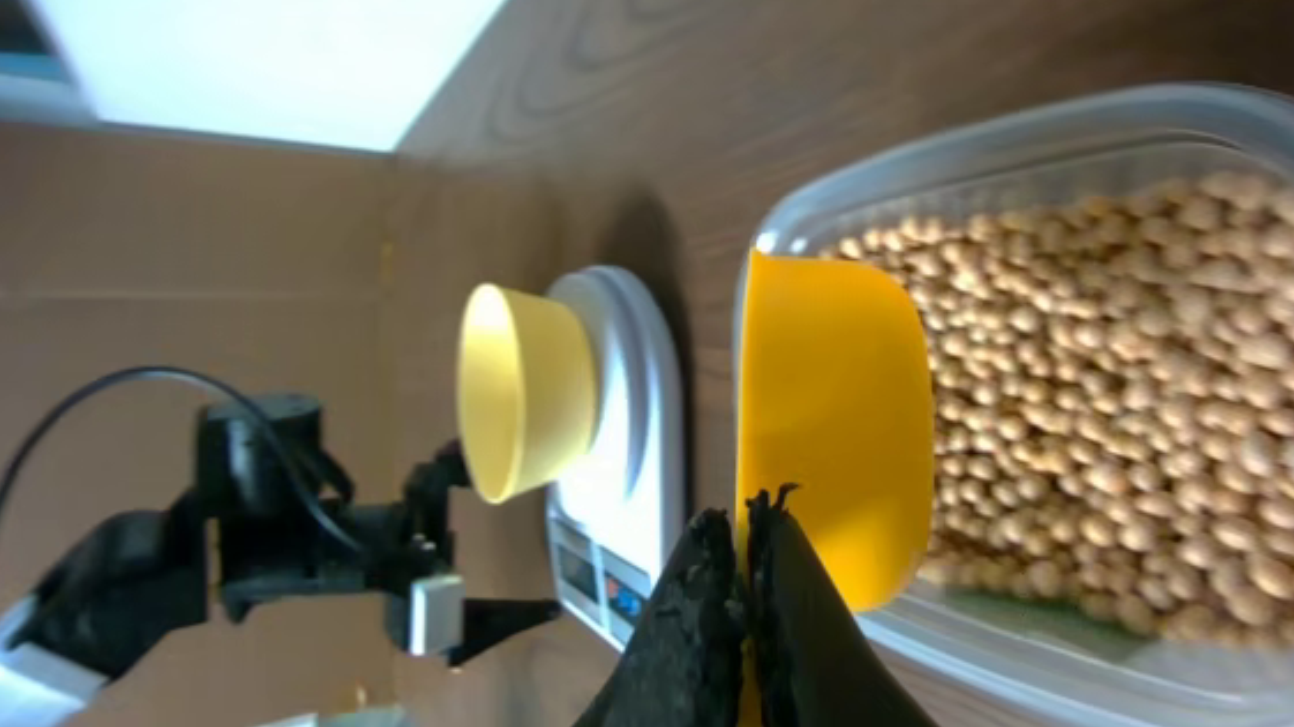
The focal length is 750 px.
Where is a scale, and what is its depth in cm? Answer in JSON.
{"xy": [614, 504], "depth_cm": 40.5}
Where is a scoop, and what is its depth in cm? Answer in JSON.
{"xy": [833, 358], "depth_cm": 11.6}
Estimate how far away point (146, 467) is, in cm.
95.3
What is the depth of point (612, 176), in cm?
47.7
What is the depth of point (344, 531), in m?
0.456
